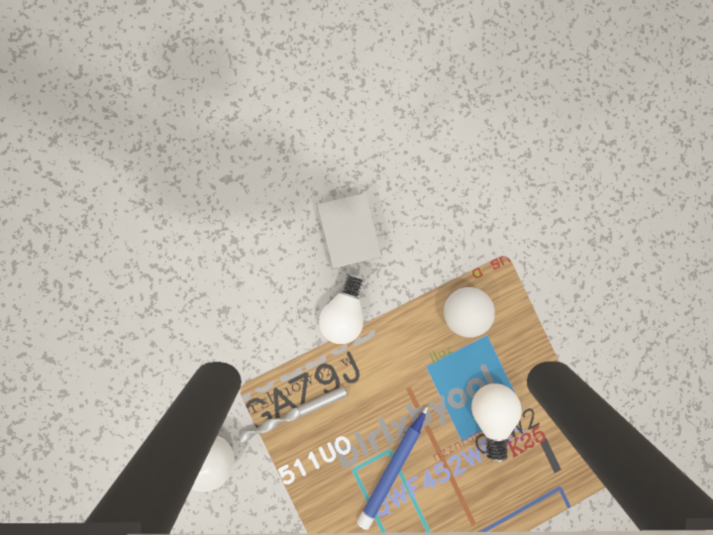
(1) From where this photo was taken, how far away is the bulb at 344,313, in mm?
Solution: Around 357 mm
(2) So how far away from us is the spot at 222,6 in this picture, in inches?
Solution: Around 15 in
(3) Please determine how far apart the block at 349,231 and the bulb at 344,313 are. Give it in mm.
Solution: Around 63 mm
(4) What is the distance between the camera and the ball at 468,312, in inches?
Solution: Around 14 in
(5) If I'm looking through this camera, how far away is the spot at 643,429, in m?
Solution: Around 0.41 m
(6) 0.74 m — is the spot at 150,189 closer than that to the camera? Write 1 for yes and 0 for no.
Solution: 1
